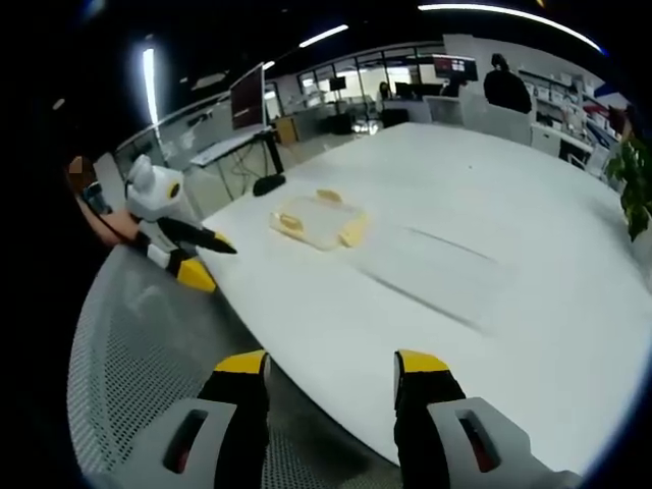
Between pixel (301, 139) and pixel (400, 268), the nearer to the camera turns out to be pixel (400, 268).
In camera coordinates, pixel (488, 257) has a depth of 0.237 m.
Of the pair pixel (477, 306) and pixel (346, 69), the one farther out is pixel (346, 69).
Of pixel (313, 176) and pixel (296, 104), the lower depth value goes to pixel (313, 176).
The distance from pixel (313, 176) to pixel (301, 139) is 4.596 m.
